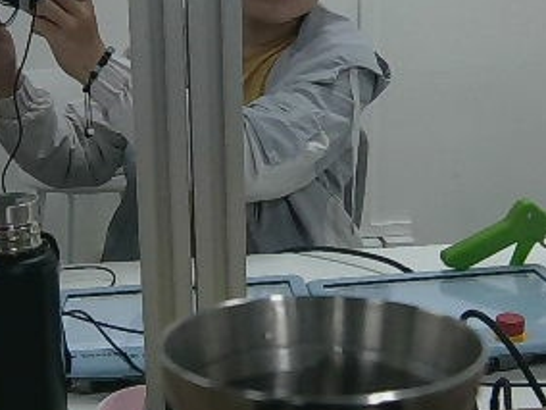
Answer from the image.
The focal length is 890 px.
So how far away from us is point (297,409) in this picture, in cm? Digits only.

13.4

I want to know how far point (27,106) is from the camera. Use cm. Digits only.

130.3

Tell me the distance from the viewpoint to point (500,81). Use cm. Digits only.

257.7

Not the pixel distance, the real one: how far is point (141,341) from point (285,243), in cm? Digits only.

43.8

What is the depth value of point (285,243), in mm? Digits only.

1313

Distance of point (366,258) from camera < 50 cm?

No.

